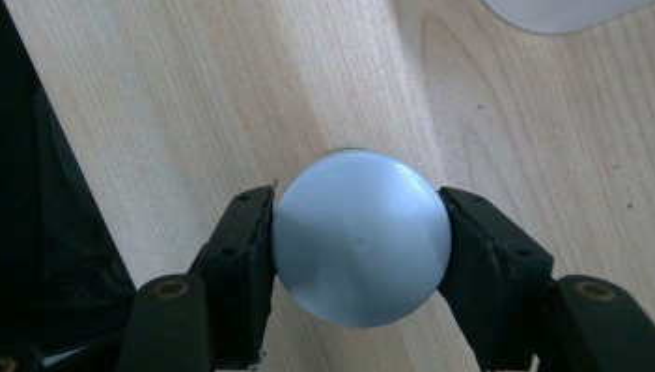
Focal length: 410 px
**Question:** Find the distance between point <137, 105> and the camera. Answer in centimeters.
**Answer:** 14.0 cm

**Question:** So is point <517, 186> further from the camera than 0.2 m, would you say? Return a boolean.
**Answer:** false

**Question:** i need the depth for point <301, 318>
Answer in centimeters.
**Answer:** 14.7 cm

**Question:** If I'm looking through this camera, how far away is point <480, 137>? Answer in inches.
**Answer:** 5.4 in

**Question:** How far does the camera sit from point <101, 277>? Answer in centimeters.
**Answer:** 24.7 cm

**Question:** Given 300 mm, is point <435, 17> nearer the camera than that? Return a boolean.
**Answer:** true

